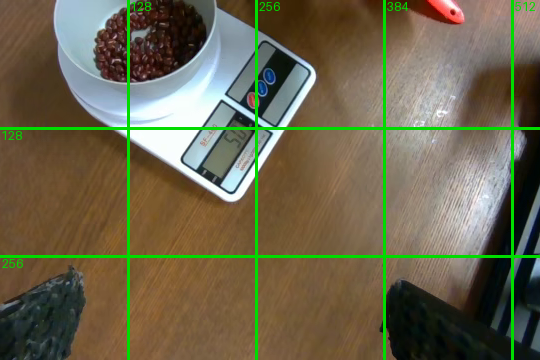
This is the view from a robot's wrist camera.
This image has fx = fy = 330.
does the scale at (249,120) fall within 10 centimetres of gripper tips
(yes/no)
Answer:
No
